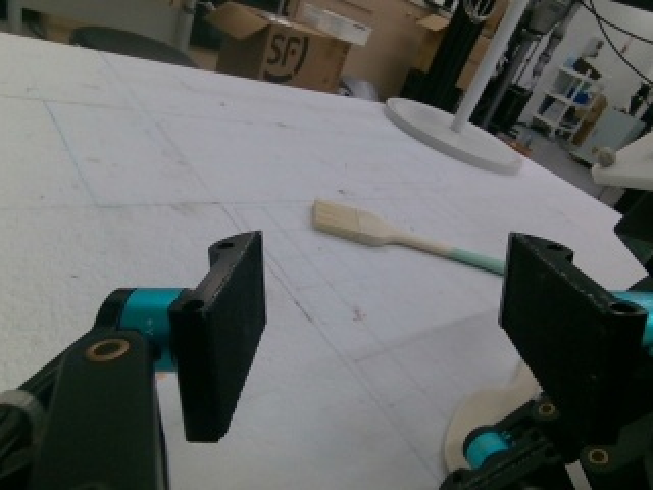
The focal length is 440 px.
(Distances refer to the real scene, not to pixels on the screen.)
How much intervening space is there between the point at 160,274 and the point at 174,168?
0.104 metres

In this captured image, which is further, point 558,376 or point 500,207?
point 500,207

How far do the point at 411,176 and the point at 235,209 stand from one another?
211 millimetres

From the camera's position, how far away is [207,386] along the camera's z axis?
0.073 metres

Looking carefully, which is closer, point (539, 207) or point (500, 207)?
point (500, 207)

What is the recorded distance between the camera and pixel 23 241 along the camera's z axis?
0.182m

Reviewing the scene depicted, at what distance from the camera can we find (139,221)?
21.9 cm

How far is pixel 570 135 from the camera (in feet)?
12.906

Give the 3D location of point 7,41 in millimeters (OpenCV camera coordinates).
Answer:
(-247, -157, 349)

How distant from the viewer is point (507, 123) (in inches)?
142.12

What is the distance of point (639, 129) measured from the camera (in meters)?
3.570

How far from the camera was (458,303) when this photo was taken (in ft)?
0.849

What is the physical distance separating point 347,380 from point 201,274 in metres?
0.081

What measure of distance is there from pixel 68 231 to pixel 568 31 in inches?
180.85

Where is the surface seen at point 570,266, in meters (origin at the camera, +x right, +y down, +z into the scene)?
(0.047, 0.004, 0.083)

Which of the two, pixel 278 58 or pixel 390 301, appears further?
pixel 278 58

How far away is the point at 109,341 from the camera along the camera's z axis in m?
0.068

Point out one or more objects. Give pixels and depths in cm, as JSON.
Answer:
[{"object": "brush", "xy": [400, 237], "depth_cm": 28.9}]
